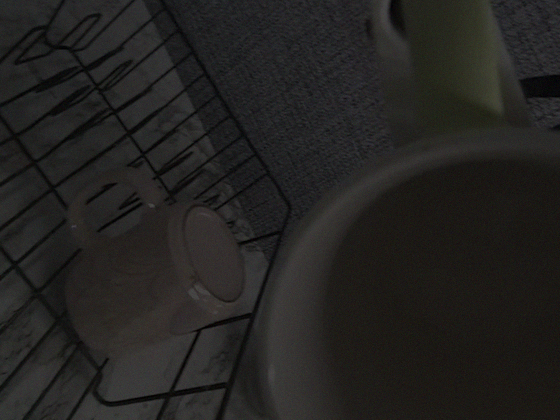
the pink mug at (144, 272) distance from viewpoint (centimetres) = 33
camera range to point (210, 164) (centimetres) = 71
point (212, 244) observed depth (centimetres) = 35
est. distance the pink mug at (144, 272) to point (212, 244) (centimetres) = 5
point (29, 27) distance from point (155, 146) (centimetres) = 17
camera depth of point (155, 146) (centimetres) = 55
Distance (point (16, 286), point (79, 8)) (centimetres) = 36
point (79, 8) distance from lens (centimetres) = 58
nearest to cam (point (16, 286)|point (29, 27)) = point (16, 286)
